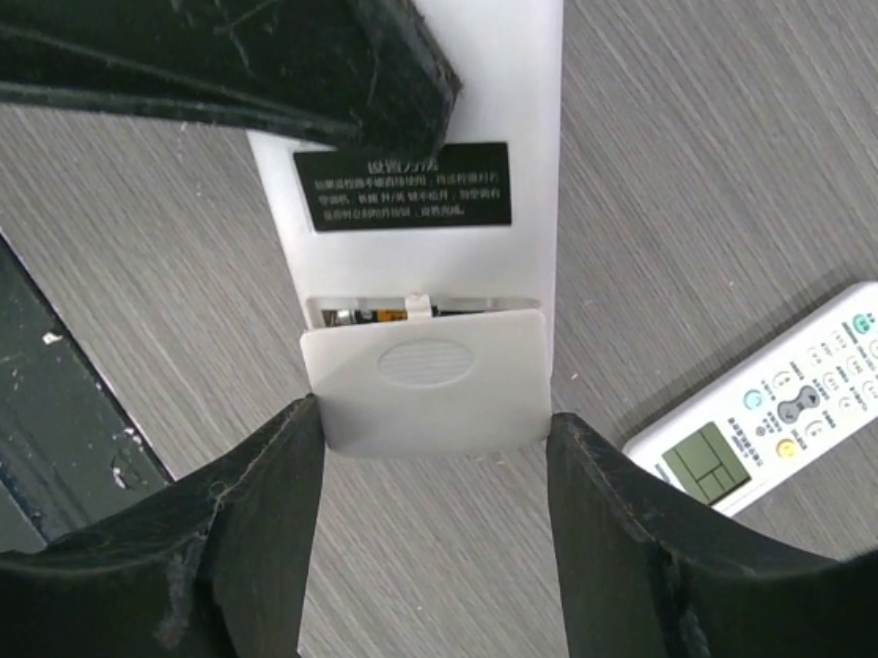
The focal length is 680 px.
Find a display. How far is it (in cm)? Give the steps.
Pixel: (702, 460)
Edges: (686, 437), (725, 495)
Size in the image = sqrt((725 - 686)^2 + (495 - 437)^2) = 70 px
Physical size ≈ 3.0 cm
Distance from the camera = focal length * physical size / size in the image = 680 * 3.0 / 70 = 29.1 cm
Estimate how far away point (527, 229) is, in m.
0.12
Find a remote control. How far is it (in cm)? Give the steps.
Pixel: (850, 361)
Edges: (750, 358), (817, 455)
Size in the image = sqrt((817 - 750)^2 + (455 - 358)^2) = 118 px
Physical size ≈ 4.9 cm
Distance from the camera = focal length * physical size / size in the image = 680 * 4.9 / 118 = 28.2 cm
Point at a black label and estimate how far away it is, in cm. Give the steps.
Pixel: (368, 192)
Edges: (303, 190), (508, 183)
Size in the image = sqrt((508 - 303)^2 + (190 - 183)^2) = 205 px
Physical size ≈ 3.6 cm
Distance from the camera = focal length * physical size / size in the image = 680 * 3.6 / 205 = 11.9 cm
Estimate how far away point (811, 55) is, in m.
0.29
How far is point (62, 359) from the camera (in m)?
0.29
